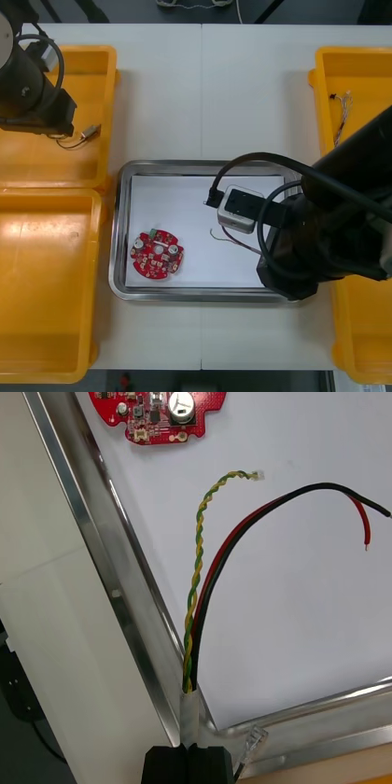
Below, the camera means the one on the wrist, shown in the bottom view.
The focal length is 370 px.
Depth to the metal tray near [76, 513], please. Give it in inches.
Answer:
9.0 inches.
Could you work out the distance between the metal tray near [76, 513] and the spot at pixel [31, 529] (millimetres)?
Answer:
63 millimetres.
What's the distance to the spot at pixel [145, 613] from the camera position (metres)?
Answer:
0.247 metres.
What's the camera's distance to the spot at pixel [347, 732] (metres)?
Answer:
0.236 metres.
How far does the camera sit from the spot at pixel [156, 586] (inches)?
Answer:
10.3 inches.
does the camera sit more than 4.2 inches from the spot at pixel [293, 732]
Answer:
Yes.
